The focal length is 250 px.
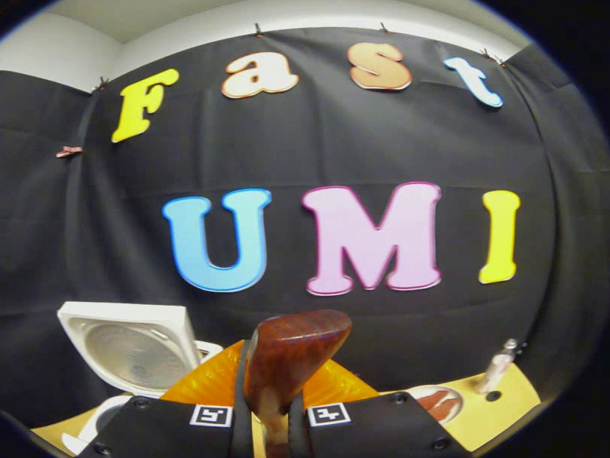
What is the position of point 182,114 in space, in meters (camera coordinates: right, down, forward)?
(-0.374, -0.423, 0.620)

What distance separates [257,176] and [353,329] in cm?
53.6

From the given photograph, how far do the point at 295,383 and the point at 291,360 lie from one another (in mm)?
17

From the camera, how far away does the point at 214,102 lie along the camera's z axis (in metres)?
0.63

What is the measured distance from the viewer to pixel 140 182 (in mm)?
601

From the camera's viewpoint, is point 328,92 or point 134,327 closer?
point 134,327

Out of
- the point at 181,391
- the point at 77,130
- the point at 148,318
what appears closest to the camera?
the point at 181,391

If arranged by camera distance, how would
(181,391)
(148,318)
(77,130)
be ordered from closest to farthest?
(181,391)
(148,318)
(77,130)

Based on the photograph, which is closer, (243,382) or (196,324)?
(243,382)

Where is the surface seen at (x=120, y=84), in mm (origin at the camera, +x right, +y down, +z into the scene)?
(-701, -683, 583)

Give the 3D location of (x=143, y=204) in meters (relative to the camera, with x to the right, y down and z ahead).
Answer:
(-0.474, -0.088, 0.601)

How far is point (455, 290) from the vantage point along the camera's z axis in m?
0.58

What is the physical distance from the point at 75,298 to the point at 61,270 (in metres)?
0.12

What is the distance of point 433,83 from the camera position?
1.961 feet

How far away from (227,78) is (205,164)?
0.36 m

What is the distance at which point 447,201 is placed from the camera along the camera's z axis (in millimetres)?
587

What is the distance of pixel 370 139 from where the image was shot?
609mm

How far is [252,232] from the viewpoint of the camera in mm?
623

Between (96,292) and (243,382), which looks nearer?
(243,382)

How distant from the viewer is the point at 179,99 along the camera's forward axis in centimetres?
62.3

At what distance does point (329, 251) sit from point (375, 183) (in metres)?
0.23

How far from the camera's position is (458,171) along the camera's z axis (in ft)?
1.92

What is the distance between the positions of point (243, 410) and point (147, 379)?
1.313ft
